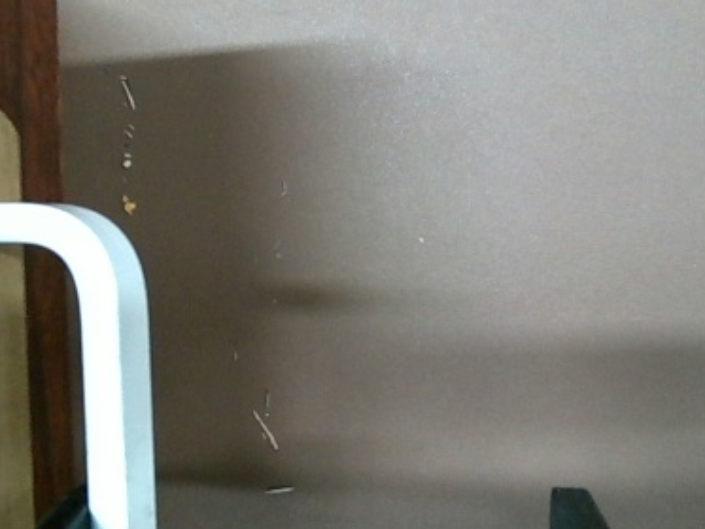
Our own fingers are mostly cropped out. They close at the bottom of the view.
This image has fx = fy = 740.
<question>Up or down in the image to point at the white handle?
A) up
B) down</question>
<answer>A) up</answer>
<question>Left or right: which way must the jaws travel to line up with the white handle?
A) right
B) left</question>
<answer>B) left</answer>
